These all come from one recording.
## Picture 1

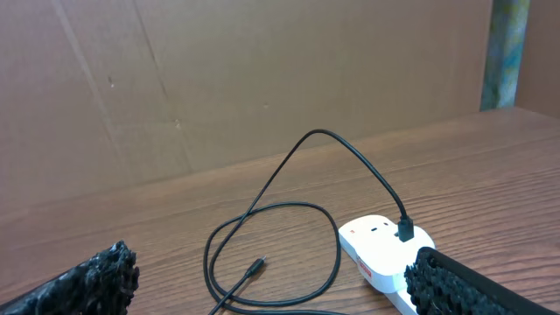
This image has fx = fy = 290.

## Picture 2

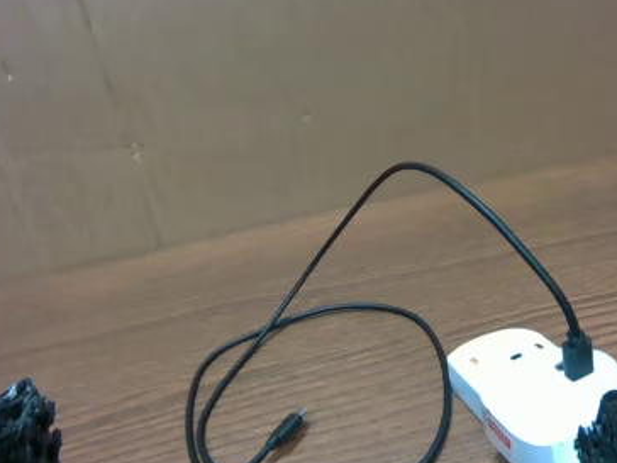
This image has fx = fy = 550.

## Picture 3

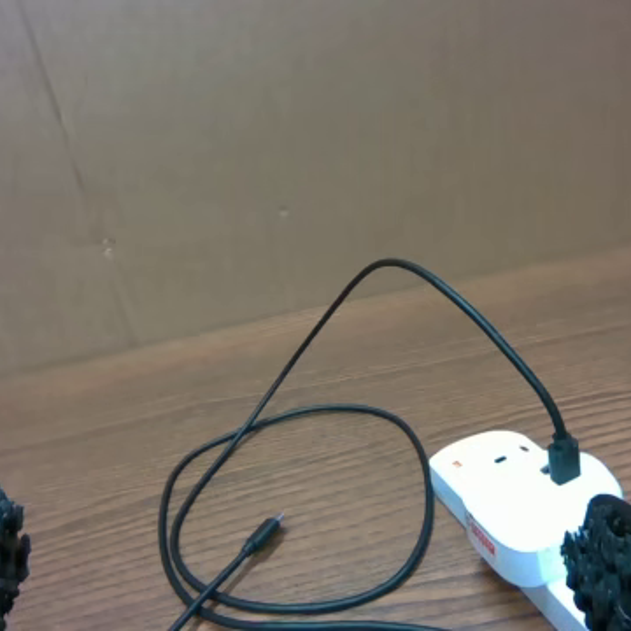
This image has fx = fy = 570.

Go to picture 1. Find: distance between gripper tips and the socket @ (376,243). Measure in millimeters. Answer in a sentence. Measured from the fingertips, the socket @ (376,243) is 209 mm away.
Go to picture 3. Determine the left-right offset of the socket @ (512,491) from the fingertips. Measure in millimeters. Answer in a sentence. Relative to the jaws, the side-to-side position of the socket @ (512,491) is 97 mm right.
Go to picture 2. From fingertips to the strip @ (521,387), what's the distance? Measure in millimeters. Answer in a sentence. From the fingertips, the distance to the strip @ (521,387) comes to 207 mm.
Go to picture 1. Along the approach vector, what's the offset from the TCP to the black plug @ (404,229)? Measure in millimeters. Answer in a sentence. The forward offset of the black plug @ (404,229) from the gripper's fingertips along the tool axis is 135 mm.
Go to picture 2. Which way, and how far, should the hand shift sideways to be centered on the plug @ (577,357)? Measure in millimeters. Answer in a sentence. Measured sideways from the fingers, the position of the plug @ (577,357) is 115 mm right.
